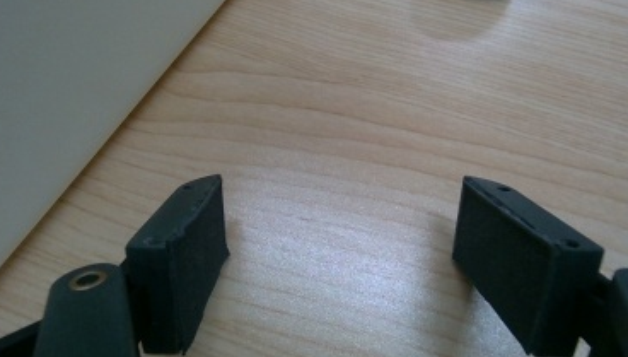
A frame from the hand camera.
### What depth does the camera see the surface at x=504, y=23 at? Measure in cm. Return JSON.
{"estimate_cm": 15.1}

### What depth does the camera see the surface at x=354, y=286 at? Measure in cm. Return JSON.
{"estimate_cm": 10.2}

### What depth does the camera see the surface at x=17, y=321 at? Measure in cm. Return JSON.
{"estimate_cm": 9.6}

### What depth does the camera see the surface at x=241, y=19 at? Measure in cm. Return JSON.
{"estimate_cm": 15.1}

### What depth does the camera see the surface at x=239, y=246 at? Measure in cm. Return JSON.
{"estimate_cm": 10.7}

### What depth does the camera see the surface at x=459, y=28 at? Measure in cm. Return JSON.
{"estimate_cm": 14.9}

